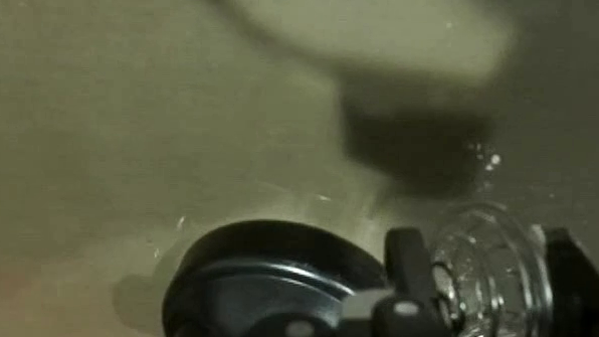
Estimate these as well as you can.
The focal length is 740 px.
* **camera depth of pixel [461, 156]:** 23 centimetres
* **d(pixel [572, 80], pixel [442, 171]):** 5 centimetres
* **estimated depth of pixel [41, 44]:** 24 centimetres
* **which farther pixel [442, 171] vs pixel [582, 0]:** Pixel [442, 171]
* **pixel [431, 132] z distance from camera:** 22 centimetres
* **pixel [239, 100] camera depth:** 23 centimetres
